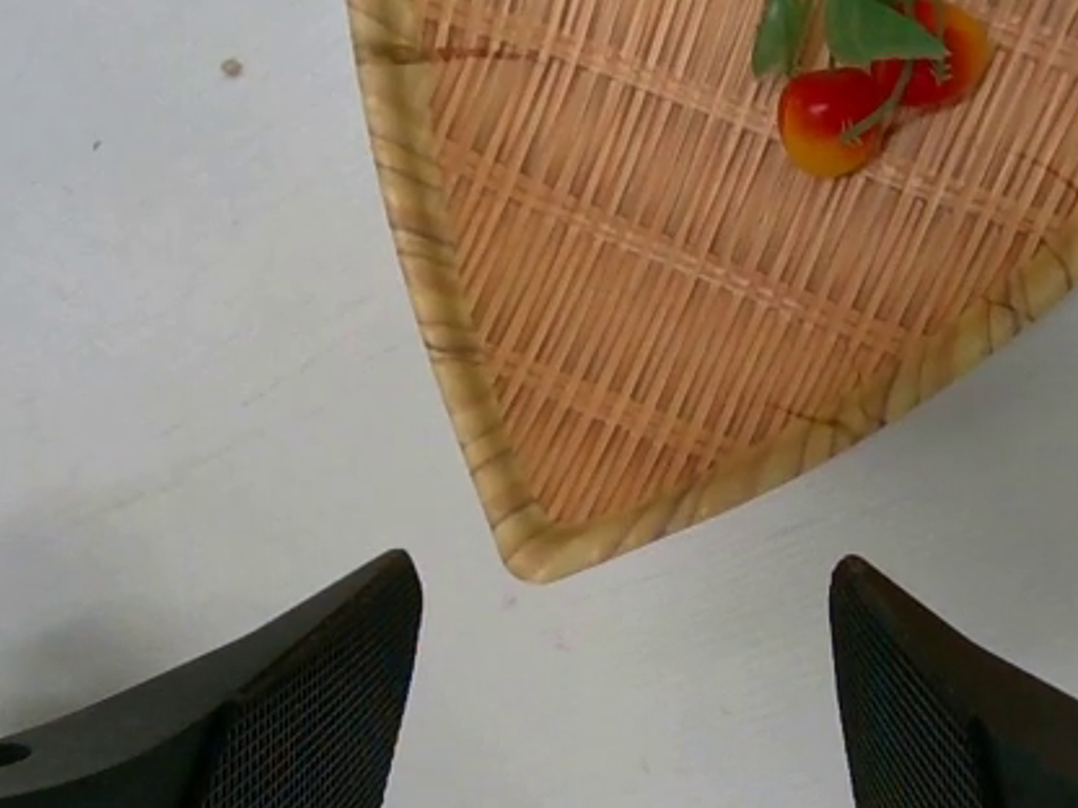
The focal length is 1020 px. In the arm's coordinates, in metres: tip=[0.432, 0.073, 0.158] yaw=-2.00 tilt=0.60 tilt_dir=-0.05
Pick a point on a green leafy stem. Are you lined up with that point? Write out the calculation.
Green leafy stem: at (871, 29)
Where the gripper would land if lowered vertically: (754, 377)
Gap right in the picture ≈ 0.024 m
Gap up in the picture ≈ 0.080 m
Picture right, in the arm's axes = (cos(yaw), sin(yaw)) = (cos(-2.00), sin(-2.00)) = (-0.416, -0.909)
Picture up, in the arm's axes = (-sin(yaw), cos(yaw)) = (0.909, -0.416)
Move = gap right * picture right + gap up * picture up = 0.024 * (-0.416, -0.909) + 0.080 * (0.909, -0.416) = (0.063, -0.055) m
Target = tip + move = (0.432, 0.073) + (0.063, -0.055) = (0.495, 0.018) m
Distance to move = sqrt(0.063^2 + (-0.055)^2) = 0.084 m
Lined up (within 0.02 m)? 0.084 >= 0.02, so no
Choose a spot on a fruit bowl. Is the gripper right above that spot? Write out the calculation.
Fruit bowl: at (612, 213)
Where the gripper would land if lowered vertically: (754, 377)
Gap right in the picture ≈ -0.041 m
Gap up in the picture ≈ 0.037 m
Picture right, in the arm's axes = (cos(yaw), sin(yaw)) = (cos(-2.00), sin(-2.00)) = (-0.416, -0.909)
Picture up, in the arm's axes = (-sin(yaw), cos(yaw)) = (0.909, -0.416)
Move = gap right * picture right + gap up * picture up = -0.041 * (-0.416, -0.909) + 0.037 * (0.909, -0.416) = (0.051, 0.022) m
Target = tip + move = (0.432, 0.073) + (0.051, 0.022) = (0.483, 0.095) m
Distance to move = sqrt(0.051^2 + 0.022^2) = 0.056 m
Lined up (within 0.02 m)? 0.056 >= 0.02, so no
